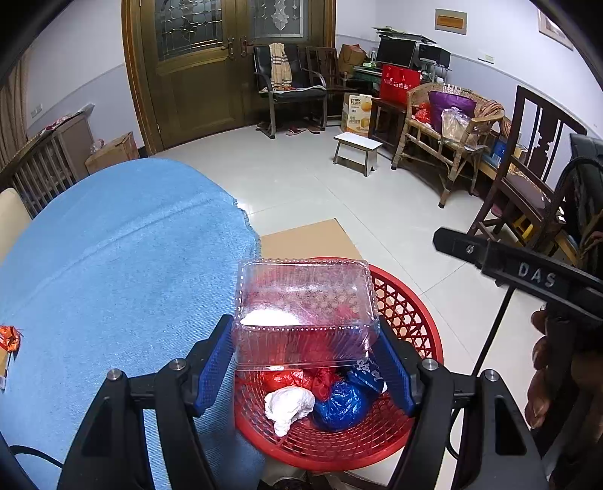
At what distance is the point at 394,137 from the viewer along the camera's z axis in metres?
1.617

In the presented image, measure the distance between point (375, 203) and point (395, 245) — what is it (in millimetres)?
341

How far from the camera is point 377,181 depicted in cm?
146.0

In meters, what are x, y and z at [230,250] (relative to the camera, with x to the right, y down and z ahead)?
(-0.074, -0.008, 0.238)

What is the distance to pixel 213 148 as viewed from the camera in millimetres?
1882

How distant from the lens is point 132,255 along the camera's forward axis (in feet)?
0.760

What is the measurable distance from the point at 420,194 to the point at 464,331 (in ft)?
3.178

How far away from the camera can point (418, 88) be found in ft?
3.794

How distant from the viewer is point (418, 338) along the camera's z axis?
9.60 inches

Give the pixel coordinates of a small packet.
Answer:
[9,339]

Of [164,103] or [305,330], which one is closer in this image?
[305,330]

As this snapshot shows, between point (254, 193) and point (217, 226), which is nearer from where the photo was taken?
point (217, 226)

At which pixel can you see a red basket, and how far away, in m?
[407,320], 0.273 m

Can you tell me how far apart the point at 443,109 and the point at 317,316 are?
160.6cm

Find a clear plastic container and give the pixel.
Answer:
(305,313)

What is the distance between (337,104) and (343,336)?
2779 millimetres

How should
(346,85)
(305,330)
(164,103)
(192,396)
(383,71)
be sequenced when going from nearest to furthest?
1. (192,396)
2. (305,330)
3. (383,71)
4. (164,103)
5. (346,85)

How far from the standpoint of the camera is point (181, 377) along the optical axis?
0.209ft

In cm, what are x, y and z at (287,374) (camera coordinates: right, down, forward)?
(-1.6, 15.0, 27.4)

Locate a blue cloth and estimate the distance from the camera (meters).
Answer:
(113, 264), 0.223 meters

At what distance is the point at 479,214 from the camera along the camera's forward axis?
0.993 m
